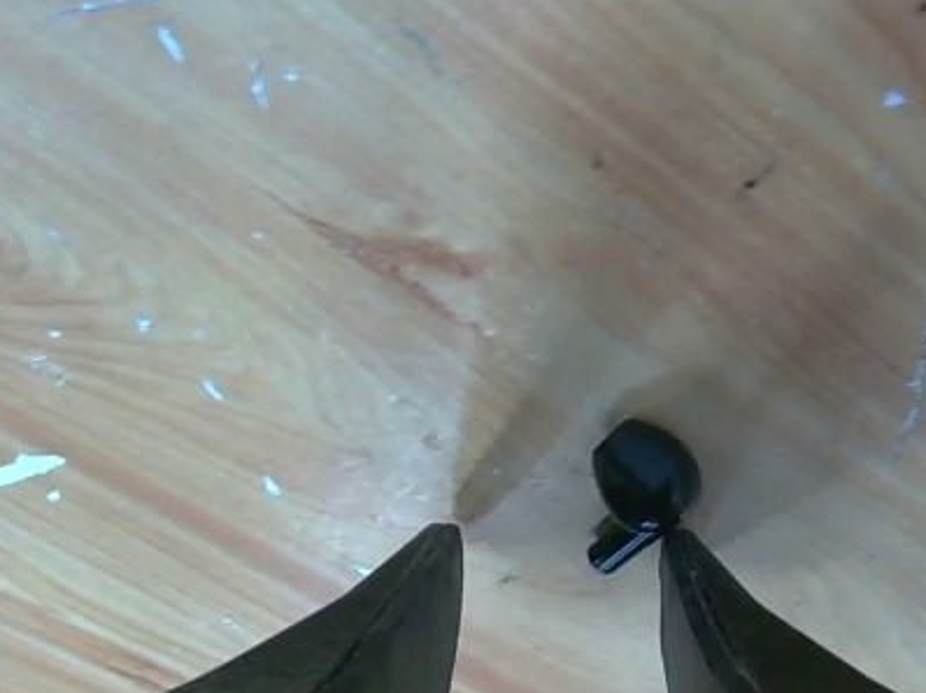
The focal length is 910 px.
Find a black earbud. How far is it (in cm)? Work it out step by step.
Position in the image: (647, 480)
Opposite edges: (601, 495), (694, 499)
Span in the image = √((694 − 601)² + (499 − 495)²) = 93 px
Actual span ≈ 1.4 cm
Depth = focal length × actual span ÷ span in the image = 910 × 1.4 ÷ 93 = 13.7 cm
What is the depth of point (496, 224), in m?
0.115
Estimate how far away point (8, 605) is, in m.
0.195
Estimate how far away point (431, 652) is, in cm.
12.3
